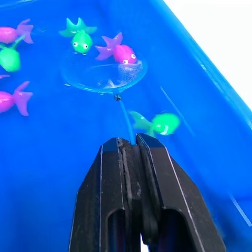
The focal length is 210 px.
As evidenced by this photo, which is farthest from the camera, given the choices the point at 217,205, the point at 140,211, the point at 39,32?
the point at 39,32

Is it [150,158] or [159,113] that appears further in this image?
[159,113]

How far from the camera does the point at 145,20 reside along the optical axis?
17.5 cm

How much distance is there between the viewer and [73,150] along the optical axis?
0.156m

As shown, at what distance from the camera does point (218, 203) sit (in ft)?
0.445

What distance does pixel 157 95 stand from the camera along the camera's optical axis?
176mm

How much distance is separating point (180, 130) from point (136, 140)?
0.078 metres

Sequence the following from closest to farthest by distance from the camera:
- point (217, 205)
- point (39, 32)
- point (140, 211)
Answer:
point (140, 211) < point (217, 205) < point (39, 32)

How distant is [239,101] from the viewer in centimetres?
11.9

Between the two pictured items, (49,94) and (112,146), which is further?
(49,94)

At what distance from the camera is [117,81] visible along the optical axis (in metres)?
0.179

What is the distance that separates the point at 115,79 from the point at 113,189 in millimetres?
133

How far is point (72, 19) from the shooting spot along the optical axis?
22.0 centimetres

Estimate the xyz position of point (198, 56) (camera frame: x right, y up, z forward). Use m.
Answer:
(0.047, 0.045, 0.136)

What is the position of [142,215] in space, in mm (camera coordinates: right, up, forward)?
(5, -26, 61)

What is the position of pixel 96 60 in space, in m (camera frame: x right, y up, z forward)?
(-0.027, 0.060, 0.188)

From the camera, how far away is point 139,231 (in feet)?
0.203

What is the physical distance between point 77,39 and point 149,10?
6.9 cm

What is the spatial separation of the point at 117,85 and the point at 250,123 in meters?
0.104

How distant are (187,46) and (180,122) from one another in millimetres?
55

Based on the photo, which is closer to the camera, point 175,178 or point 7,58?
point 175,178

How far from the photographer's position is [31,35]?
0.202 m

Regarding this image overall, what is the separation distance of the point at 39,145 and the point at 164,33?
13.0 centimetres
